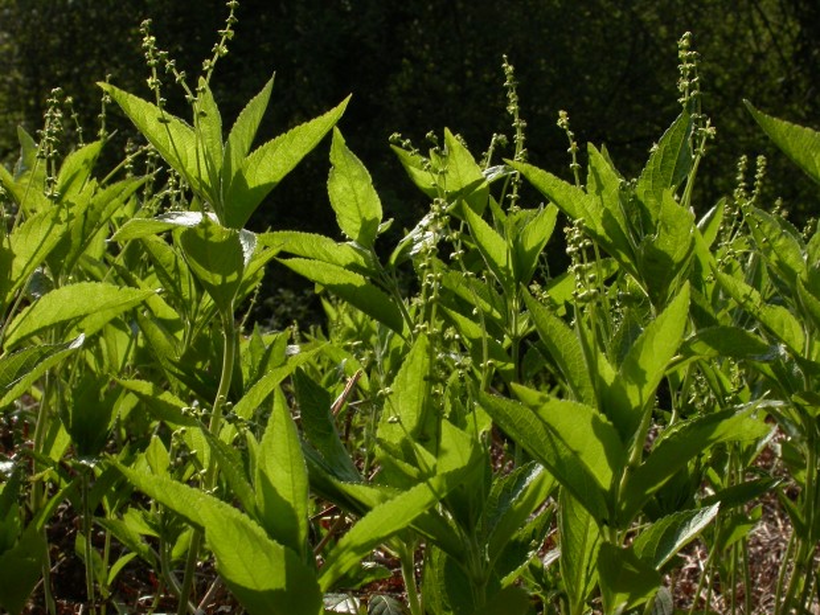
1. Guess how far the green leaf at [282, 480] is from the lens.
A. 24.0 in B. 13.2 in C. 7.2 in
A
